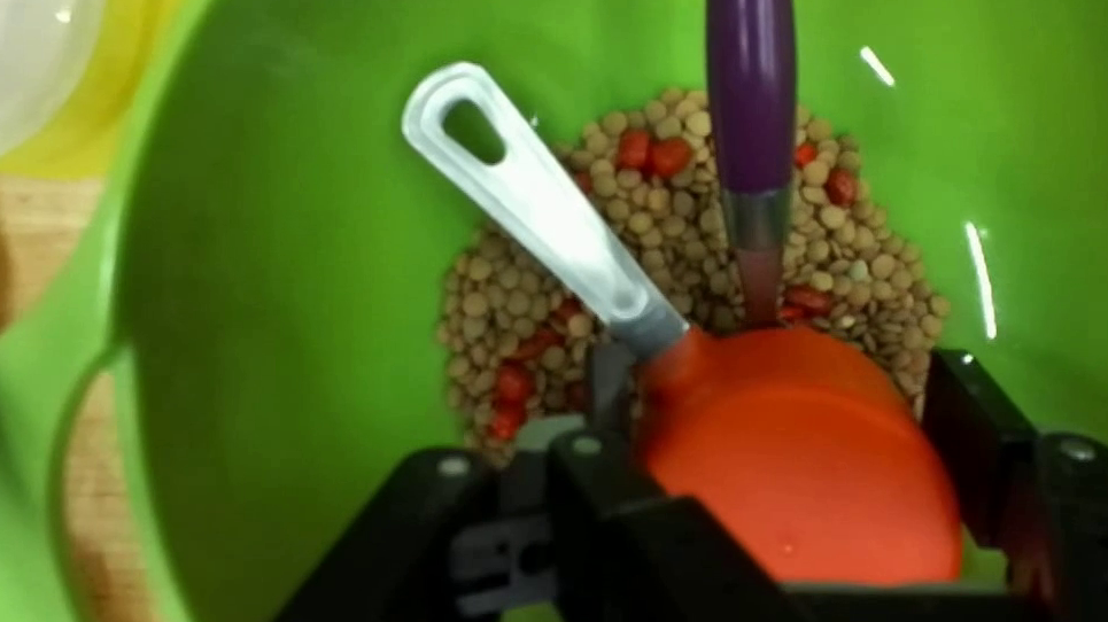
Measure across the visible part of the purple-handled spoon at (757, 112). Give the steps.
True size: about 1.4 cm
Edges: (712, 112), (795, 112)
Apparent size = 795 - 712 = 83 px
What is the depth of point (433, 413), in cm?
18.3
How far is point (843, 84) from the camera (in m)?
0.19
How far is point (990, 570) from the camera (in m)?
0.18
